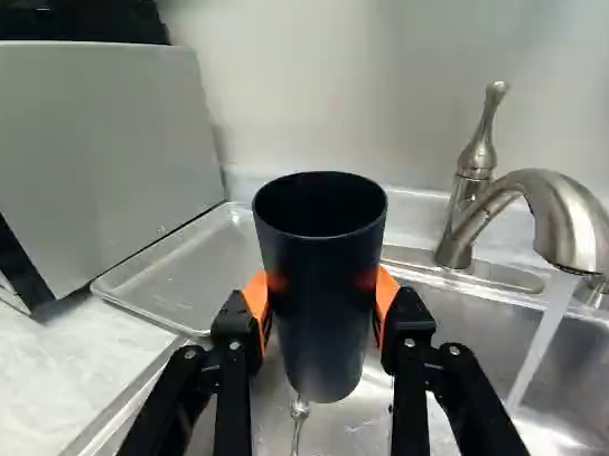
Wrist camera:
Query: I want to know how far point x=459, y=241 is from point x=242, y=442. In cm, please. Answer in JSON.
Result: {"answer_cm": 38.0}
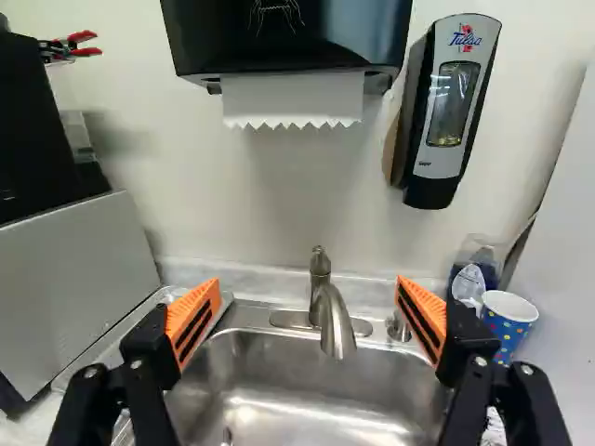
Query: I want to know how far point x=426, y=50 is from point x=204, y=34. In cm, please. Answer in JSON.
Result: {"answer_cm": 32.3}
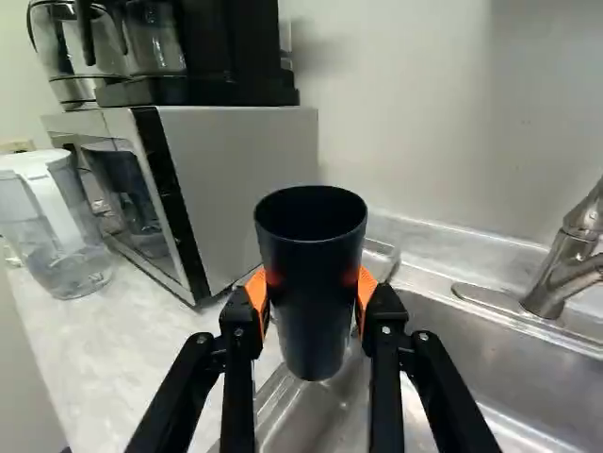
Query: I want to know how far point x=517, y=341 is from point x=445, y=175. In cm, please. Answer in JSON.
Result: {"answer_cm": 32.5}
